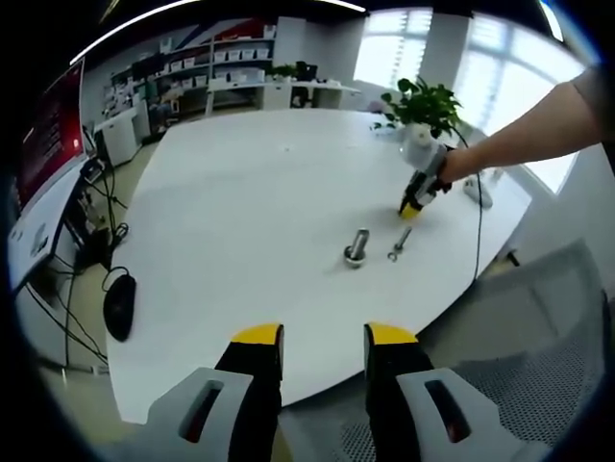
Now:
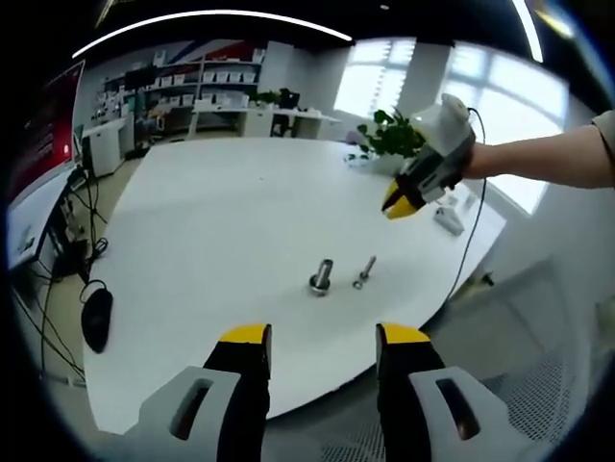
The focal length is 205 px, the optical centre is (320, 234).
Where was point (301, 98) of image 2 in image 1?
[319, 70]
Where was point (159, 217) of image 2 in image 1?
[181, 196]
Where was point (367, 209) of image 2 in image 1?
[397, 179]
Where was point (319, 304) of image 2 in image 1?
[353, 277]
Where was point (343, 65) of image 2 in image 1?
[360, 36]
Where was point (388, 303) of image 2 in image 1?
[421, 278]
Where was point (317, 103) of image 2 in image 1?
[336, 74]
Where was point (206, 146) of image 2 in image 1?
[225, 122]
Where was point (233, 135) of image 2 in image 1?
[251, 110]
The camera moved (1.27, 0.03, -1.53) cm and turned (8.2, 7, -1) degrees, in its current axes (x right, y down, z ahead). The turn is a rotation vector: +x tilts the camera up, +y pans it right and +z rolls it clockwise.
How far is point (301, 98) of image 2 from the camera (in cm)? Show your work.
Same point in image 1: (319, 70)
Lens distortion: too large to triangulate
Estimated depth ~ 472.9 cm
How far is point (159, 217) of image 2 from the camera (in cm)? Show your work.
Same point in image 1: (181, 196)
Lens distortion: too large to triangulate
Estimated depth ~ 37.5 cm
